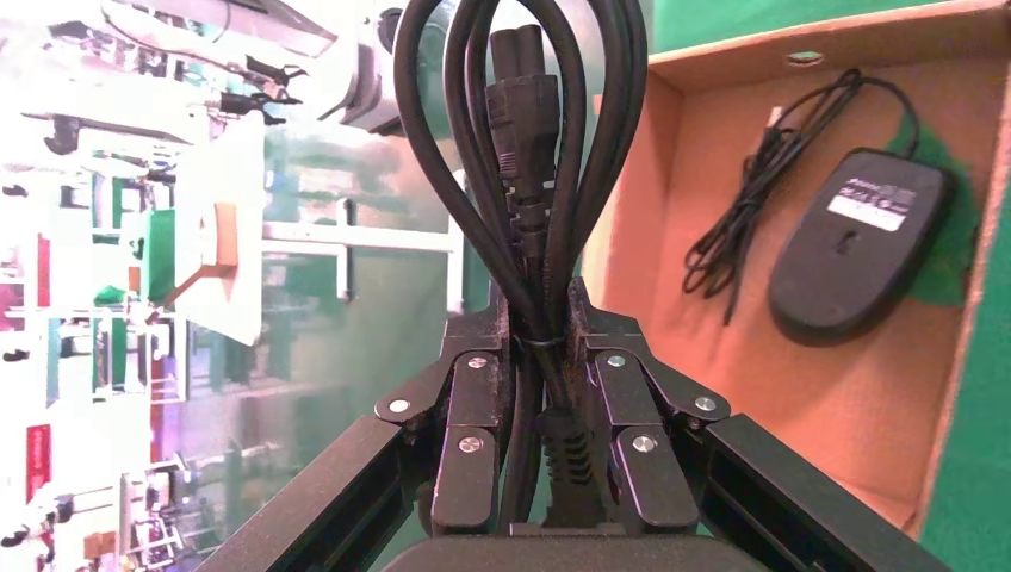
Along whichever side is longest, how long is the mouse at 857,246? Use a full sentence. -> From one end to the other, the mouse at 857,246 is roughly 0.106m.
What's the distance from my viewpoint to the mouse at 857,246? Use a full sentence. -> Measured from the camera, the mouse at 857,246 is 0.262m away.
